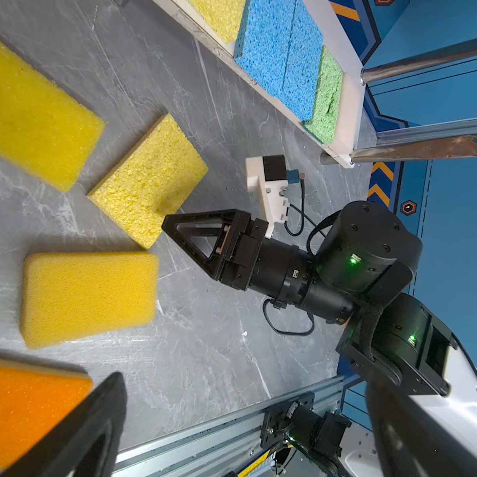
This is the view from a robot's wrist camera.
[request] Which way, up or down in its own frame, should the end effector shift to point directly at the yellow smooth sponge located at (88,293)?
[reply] Move the gripper down.
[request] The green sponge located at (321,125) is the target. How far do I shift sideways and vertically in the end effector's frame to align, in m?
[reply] It's 0.120 m right and 0.044 m up.
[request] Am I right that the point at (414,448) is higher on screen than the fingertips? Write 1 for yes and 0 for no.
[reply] 0.
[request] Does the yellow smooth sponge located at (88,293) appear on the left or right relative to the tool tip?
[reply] Left, that's it.
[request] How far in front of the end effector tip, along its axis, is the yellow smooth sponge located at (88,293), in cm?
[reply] 13.3 cm in the pointing direction.
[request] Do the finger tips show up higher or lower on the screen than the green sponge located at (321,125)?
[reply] In the photo, the finger tips appear lower than the green sponge located at (321,125).
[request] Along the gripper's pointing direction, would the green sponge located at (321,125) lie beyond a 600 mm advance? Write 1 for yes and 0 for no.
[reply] 0
